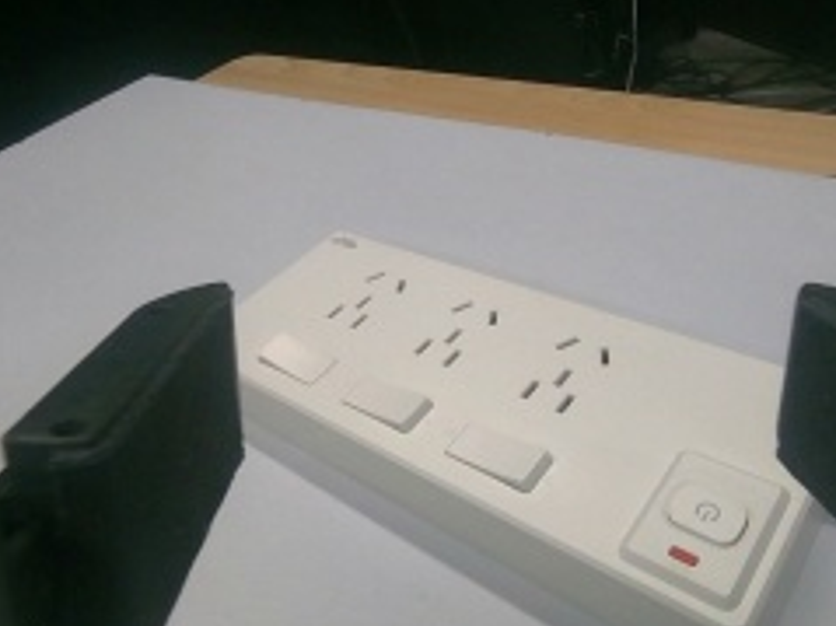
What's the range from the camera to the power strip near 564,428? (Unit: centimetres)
22.2 cm
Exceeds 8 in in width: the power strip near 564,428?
No
